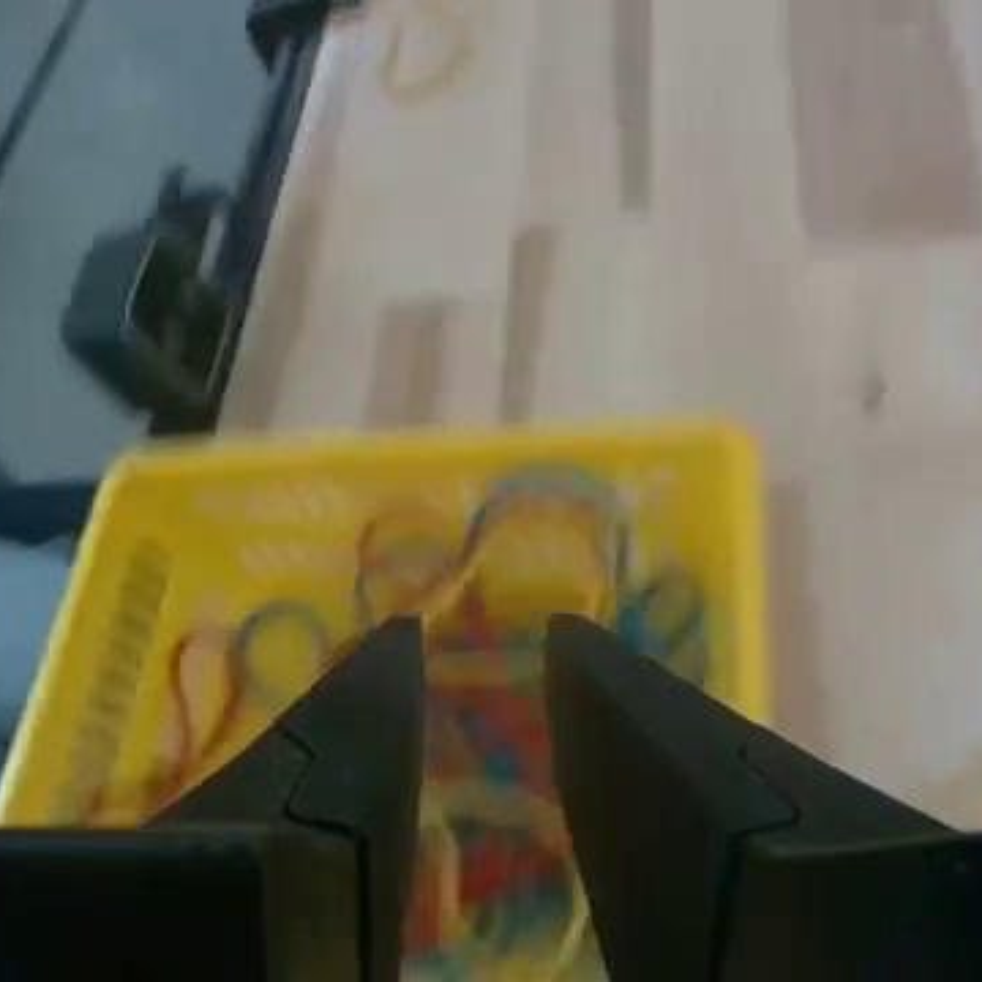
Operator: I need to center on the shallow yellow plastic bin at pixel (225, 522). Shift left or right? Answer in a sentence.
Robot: In this image, the shallow yellow plastic bin at pixel (225, 522) sits on the gripper's left.
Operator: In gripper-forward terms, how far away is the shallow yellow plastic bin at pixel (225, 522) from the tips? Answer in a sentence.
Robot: Along the gripper's pointing direction, the shallow yellow plastic bin at pixel (225, 522) lies ahead of the fingertips by 119 mm.
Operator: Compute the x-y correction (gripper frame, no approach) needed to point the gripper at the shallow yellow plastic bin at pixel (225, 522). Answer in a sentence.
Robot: The gripper should go 57 mm to the left and 32 mm down.
